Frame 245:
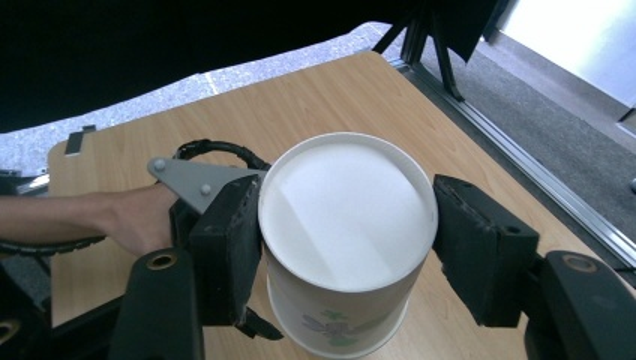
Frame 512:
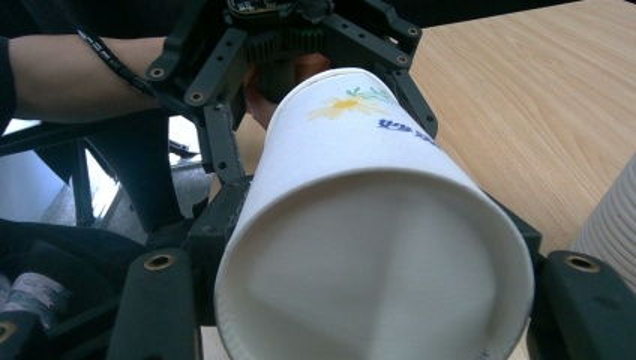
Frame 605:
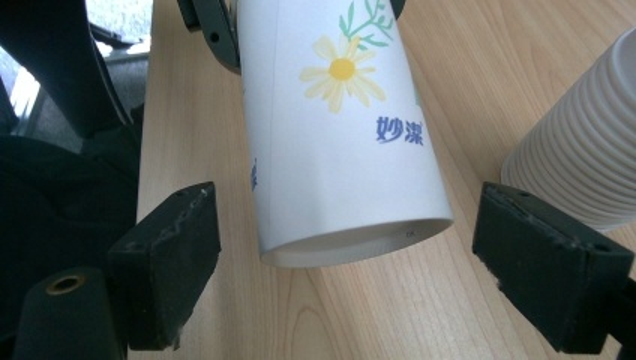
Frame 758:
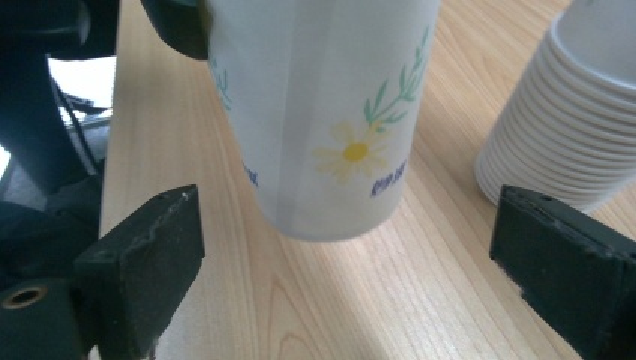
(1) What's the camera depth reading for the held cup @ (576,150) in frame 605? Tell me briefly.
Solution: About 15.6cm from the camera.
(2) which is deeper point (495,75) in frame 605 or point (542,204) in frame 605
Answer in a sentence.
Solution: I think point (495,75) in frame 605.
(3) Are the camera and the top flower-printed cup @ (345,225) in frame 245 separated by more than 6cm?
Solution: Yes.
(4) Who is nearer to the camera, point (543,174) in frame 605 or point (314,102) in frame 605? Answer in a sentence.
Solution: That's point (314,102) in frame 605.
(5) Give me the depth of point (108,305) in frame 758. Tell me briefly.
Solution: 6.0cm.
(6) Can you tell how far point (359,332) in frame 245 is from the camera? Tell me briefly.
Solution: Close to 9.7cm.
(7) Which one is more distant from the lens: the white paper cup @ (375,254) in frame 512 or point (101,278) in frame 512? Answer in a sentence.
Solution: That's point (101,278) in frame 512.
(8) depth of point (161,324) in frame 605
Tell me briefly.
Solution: 6.5cm from the camera.
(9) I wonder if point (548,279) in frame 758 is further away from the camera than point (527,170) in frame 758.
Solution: No.
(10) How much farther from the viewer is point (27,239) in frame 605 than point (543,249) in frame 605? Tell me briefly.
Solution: Looks like 17.8cm.
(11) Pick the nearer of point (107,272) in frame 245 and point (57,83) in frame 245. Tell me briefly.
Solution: point (107,272) in frame 245
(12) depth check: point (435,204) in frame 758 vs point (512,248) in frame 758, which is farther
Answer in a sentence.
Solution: That's point (435,204) in frame 758.
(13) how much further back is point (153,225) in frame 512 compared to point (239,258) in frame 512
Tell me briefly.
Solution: About 39.7cm further away.
